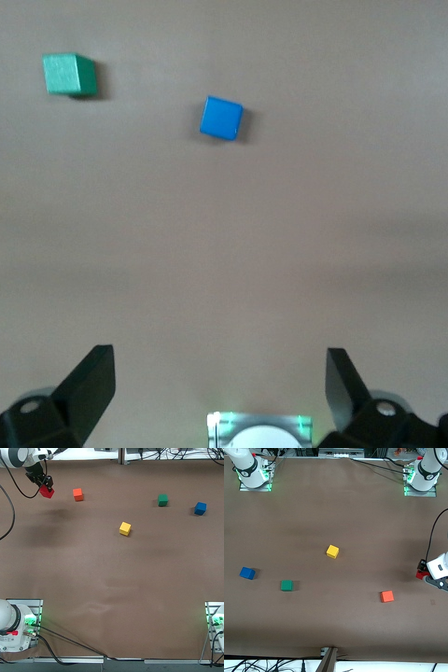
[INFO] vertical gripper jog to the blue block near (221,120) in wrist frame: up: 0.161 m
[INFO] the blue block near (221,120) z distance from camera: 0.476 m
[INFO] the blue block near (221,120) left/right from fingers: left: 0.021 m
